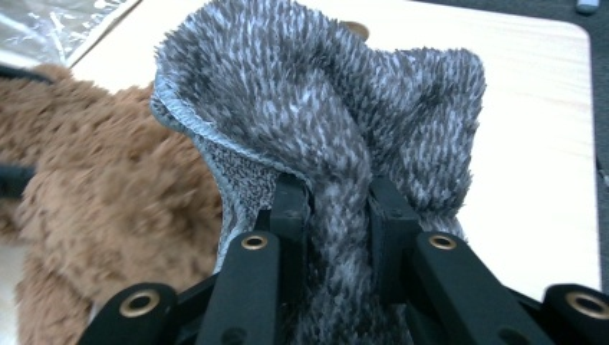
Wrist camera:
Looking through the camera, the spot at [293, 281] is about 79mm away.
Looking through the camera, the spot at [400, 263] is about 79mm away.
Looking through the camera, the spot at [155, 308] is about 57mm away.
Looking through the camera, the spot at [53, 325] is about 188mm away.
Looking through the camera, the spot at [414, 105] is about 99mm away.
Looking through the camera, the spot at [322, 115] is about 89mm away.
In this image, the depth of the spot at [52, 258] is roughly 183mm.
